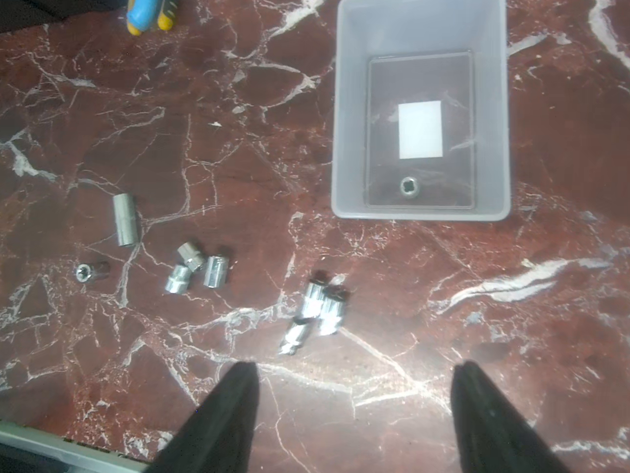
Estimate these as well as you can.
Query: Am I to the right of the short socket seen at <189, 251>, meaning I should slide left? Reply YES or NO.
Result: YES
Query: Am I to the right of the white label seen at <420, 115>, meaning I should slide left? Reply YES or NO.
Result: NO
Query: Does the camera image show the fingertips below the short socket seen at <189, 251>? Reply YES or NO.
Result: YES
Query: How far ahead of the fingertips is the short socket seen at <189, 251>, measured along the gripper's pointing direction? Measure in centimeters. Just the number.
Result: 18
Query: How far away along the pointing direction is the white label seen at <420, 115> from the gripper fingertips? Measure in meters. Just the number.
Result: 0.22
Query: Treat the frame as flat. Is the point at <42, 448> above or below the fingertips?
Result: below
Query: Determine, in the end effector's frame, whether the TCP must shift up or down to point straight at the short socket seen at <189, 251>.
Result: down
